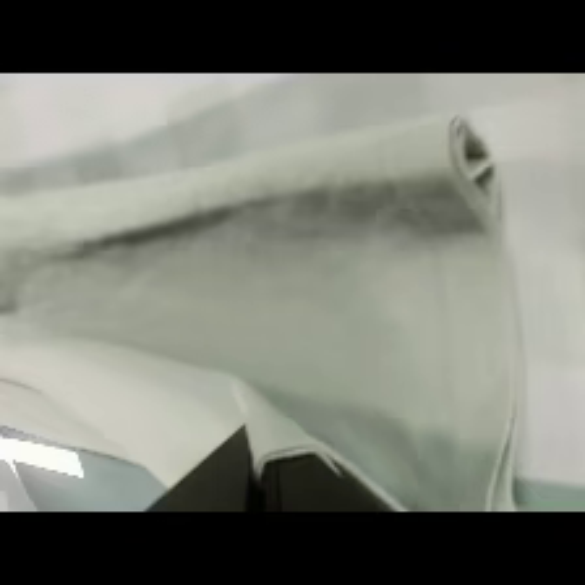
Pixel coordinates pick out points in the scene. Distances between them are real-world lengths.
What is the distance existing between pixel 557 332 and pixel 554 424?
3.4 centimetres

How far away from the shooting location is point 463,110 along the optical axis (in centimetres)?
19.6

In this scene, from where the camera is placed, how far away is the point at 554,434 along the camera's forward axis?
0.213 metres

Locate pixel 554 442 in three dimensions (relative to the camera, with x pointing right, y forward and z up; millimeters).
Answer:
(107, 214, -42)

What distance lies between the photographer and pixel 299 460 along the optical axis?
0.159 meters

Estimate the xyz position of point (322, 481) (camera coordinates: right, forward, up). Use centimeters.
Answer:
(1.7, 14.6, -3.8)

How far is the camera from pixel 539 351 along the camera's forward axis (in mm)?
208

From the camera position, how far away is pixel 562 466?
0.215 m

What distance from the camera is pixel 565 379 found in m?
0.205

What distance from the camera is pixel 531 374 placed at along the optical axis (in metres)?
0.211

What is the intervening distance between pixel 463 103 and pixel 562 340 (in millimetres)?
86

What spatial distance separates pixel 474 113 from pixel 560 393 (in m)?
0.099

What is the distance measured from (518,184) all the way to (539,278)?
32mm

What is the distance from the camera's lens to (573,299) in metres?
0.195

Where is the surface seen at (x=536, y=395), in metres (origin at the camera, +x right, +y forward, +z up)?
(0.100, 0.213, -0.025)

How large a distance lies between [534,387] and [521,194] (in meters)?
0.068

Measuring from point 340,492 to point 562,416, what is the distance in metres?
0.112

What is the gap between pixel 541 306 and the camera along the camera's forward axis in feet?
0.664
